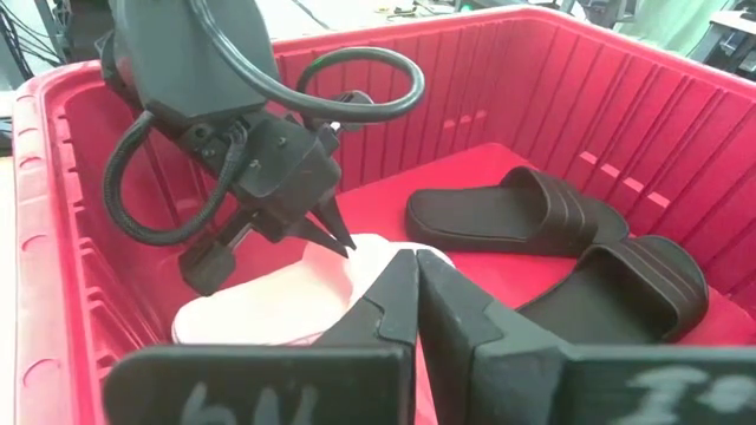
Sliding the bin at pixel <555, 98> straight sideways out of the frame, which way is the longer trip, right or left?

Left

Pushed sideways the short way to the frame's border, which border does the black slide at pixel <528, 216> hit, left or right?

Right

If you cut the picture in two and binned the half with the part of the bin at pixel <555, 98>, which half, left or right, did you bin?

Right

